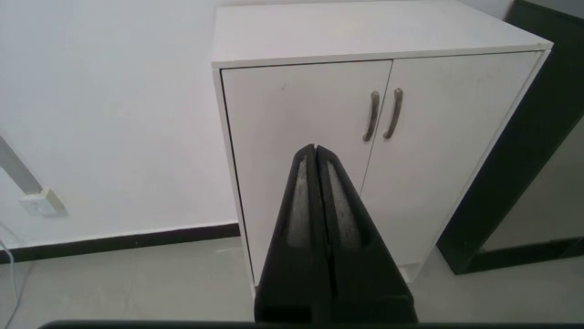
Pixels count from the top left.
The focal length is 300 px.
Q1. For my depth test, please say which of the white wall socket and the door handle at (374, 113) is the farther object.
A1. The white wall socket.

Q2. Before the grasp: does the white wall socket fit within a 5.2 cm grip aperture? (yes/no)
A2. No.

